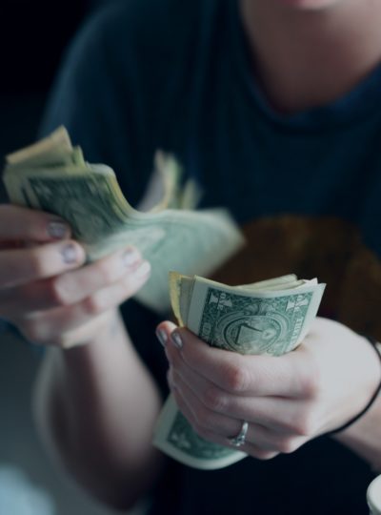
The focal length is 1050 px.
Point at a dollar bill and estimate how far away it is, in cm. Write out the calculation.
Pixel: (233, 333)
Endpoints: (169, 455), (275, 278)
Apparent size = sqrt((275 - 169)**2 + (455 - 278)**2) = 206 px
Real size ~ 10.2 cm
Depth = focal length * real size / apparent size = 1050 * 10.2 / 206 = 52.0 cm
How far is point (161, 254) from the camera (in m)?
0.635
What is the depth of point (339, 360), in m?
0.551
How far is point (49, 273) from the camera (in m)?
0.591
